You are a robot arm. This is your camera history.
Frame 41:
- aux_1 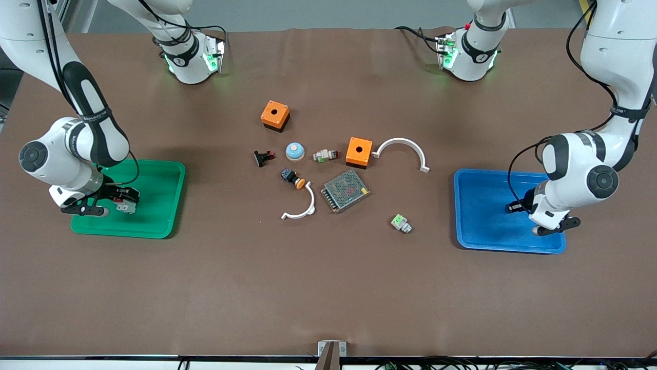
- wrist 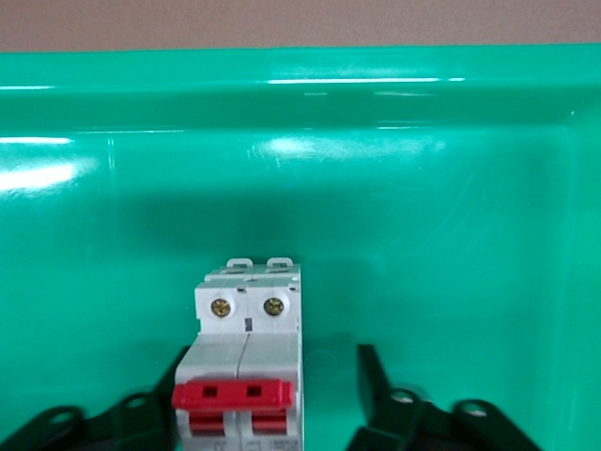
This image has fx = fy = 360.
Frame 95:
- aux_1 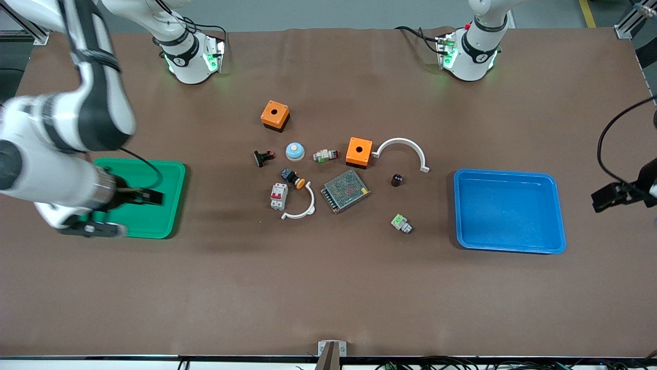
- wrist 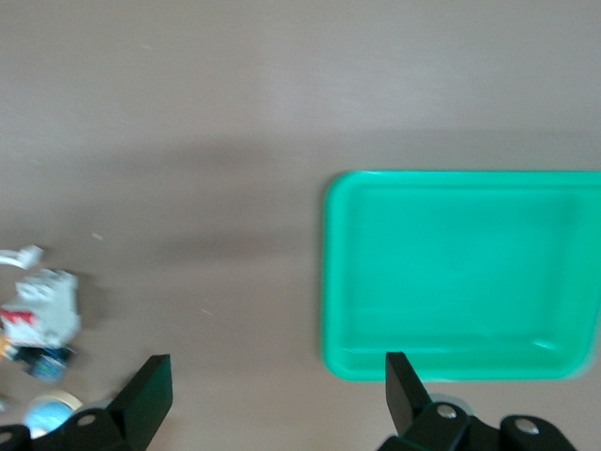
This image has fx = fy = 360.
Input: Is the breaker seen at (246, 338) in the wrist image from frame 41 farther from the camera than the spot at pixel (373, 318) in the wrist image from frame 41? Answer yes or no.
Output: No.
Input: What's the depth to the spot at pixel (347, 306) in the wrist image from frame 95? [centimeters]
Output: 45.8 cm.
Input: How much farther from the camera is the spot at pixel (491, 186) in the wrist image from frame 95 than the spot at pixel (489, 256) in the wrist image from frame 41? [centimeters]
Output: 25.1 cm.
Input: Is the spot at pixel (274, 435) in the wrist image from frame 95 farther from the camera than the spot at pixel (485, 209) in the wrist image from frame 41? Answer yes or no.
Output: Yes.
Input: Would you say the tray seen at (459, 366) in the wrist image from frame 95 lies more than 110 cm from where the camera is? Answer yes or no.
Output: No.
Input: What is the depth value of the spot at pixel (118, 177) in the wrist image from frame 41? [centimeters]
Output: 15.8 cm.
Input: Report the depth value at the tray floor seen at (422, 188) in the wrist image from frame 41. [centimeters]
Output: 15.9 cm.
